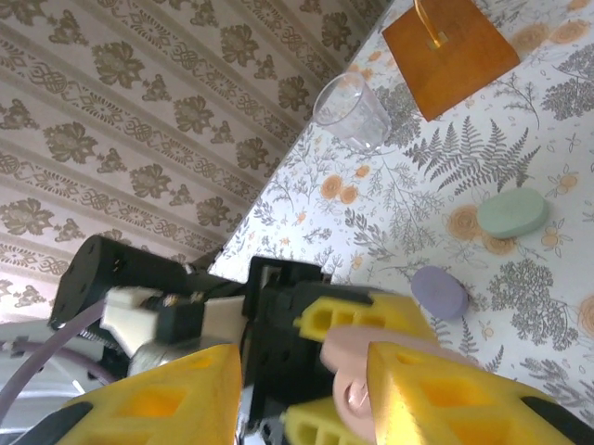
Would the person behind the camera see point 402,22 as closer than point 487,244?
No

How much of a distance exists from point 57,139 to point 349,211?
453mm

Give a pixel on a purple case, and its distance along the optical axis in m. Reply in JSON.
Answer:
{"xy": [439, 292], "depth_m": 0.359}

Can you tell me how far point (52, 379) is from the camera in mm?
260

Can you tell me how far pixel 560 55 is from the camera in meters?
0.393

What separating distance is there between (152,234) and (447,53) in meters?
0.577

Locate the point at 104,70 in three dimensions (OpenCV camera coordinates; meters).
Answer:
(-0.291, -0.226, 0.534)

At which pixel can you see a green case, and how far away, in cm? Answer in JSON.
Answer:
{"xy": [512, 212], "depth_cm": 34.1}

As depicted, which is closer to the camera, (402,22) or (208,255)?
(402,22)

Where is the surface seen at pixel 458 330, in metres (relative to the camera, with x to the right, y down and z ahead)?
(0.158, 0.108, 0.357)

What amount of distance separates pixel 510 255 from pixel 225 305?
0.964 feet

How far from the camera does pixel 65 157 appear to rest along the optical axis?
55.9cm

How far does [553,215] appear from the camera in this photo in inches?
13.36

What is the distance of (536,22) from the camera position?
42.7cm

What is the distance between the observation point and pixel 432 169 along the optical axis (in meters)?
0.448

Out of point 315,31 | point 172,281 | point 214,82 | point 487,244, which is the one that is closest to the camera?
point 172,281

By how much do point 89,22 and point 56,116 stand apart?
14.2 centimetres

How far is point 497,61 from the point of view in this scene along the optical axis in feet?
1.403

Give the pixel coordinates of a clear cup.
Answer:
(353,111)

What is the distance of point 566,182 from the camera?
1.124 ft
